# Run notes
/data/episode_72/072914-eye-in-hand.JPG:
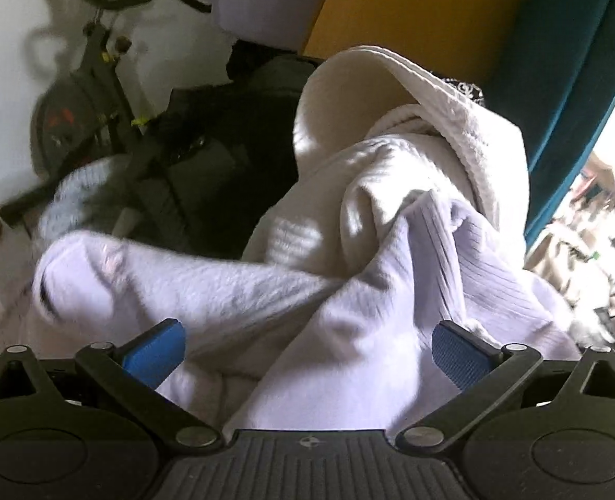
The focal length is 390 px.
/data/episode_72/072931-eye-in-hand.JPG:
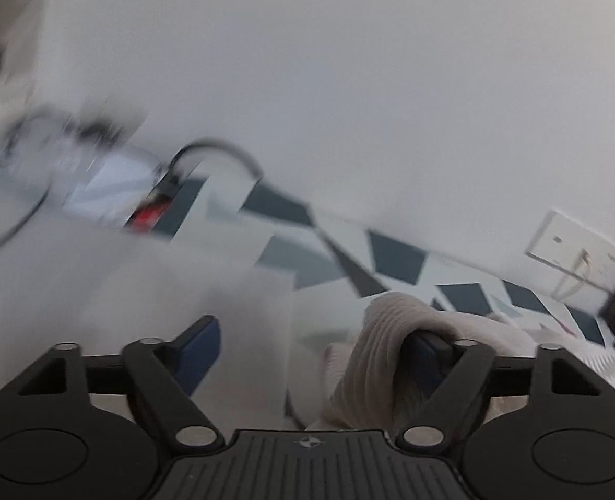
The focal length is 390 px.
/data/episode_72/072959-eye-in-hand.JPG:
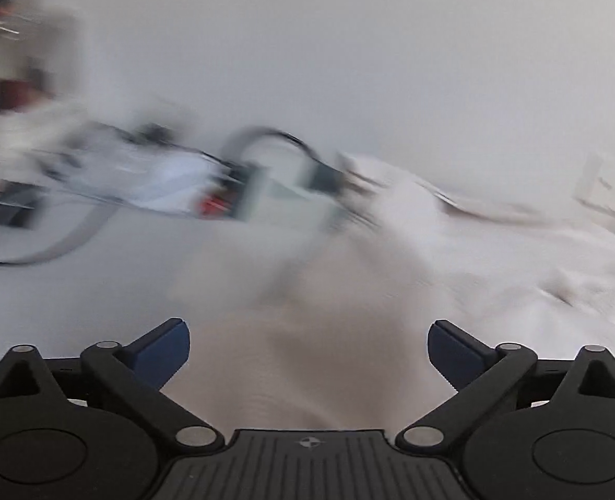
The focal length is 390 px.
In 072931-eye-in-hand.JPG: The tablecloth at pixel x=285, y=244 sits 488 mm from the camera.
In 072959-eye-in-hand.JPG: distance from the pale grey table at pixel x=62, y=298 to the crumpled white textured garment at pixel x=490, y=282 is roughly 382 mm
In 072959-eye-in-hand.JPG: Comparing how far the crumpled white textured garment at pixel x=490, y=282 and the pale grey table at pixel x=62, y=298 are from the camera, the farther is the crumpled white textured garment.
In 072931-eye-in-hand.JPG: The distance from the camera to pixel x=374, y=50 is 468 mm.
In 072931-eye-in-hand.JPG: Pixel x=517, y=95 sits 482 mm from the camera.
